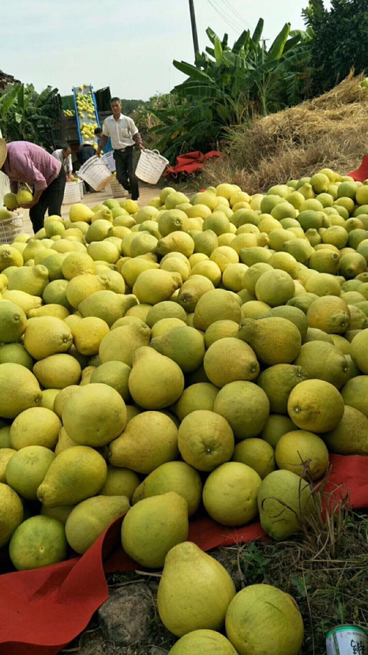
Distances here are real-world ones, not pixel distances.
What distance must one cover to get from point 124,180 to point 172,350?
10208 mm

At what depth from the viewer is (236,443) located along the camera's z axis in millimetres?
1948

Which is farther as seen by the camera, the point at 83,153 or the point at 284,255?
the point at 83,153

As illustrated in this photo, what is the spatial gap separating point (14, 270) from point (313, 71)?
543 inches

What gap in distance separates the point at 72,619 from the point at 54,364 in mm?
1176

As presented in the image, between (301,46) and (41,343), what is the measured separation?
13.6m

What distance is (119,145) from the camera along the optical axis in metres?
10.9

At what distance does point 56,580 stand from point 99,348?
1.09m

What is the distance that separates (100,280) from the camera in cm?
284

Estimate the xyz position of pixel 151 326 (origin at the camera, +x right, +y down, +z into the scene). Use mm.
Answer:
(-178, -5, 2523)

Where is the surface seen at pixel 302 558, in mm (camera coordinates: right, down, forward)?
(390, 760, 1511)

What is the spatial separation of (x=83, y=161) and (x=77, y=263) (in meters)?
13.8

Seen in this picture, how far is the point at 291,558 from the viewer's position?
5.02ft

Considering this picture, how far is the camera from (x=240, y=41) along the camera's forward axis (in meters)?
12.4

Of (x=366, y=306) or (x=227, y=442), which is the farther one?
(x=366, y=306)

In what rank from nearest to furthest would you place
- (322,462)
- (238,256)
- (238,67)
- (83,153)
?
(322,462), (238,256), (238,67), (83,153)

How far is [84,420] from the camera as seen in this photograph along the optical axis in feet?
5.96

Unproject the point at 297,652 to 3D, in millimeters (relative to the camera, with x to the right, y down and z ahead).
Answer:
(304, 872, 1231)

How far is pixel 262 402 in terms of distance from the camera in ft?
6.15

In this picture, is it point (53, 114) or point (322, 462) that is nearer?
point (322, 462)

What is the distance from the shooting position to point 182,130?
13852 mm

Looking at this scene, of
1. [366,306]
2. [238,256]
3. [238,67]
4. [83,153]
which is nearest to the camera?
[366,306]

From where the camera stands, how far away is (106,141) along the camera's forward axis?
11.2m
